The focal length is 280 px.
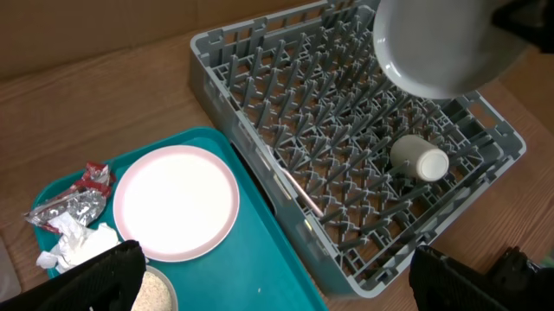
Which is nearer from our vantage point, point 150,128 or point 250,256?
point 250,256

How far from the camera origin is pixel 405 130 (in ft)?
1.99

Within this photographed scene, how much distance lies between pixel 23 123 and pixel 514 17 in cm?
69.9

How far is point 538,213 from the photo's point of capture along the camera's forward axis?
0.61 meters

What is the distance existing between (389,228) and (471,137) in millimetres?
307

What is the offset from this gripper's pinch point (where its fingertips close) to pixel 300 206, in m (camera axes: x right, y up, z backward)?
(0.033, -0.036, -0.301)

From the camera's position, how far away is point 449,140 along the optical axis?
626 mm

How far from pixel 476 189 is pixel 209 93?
0.50 metres

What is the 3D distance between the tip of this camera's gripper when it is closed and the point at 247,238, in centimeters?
37.5

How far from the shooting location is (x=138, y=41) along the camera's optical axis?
1.842 ft

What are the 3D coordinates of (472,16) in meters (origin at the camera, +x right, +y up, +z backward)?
(0.241, 0.173, -0.345)

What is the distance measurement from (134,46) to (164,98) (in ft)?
0.46

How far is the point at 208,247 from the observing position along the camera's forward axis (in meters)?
0.42

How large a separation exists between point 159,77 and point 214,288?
400 millimetres

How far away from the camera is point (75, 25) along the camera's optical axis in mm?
469

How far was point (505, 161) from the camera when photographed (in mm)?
541

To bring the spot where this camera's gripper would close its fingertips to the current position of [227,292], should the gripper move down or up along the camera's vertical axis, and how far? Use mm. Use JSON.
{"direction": "down", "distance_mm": 168}

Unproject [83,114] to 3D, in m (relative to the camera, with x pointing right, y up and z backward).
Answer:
(-0.336, 0.073, -0.482)

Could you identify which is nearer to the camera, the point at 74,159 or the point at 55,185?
the point at 55,185

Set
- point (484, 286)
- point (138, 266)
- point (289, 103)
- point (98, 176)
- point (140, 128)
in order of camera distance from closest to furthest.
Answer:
point (484, 286) < point (138, 266) < point (98, 176) < point (140, 128) < point (289, 103)

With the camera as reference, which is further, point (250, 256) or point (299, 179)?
point (299, 179)

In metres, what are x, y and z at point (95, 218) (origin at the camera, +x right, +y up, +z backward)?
(-0.262, -0.089, -0.401)

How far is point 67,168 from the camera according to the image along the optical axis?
439mm

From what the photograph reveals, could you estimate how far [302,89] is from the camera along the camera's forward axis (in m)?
0.59

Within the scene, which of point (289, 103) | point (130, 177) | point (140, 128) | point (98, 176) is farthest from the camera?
point (289, 103)

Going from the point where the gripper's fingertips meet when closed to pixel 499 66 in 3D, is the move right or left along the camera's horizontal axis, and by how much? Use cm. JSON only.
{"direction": "right", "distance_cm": 26.9}

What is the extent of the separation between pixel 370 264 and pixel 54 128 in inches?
22.67
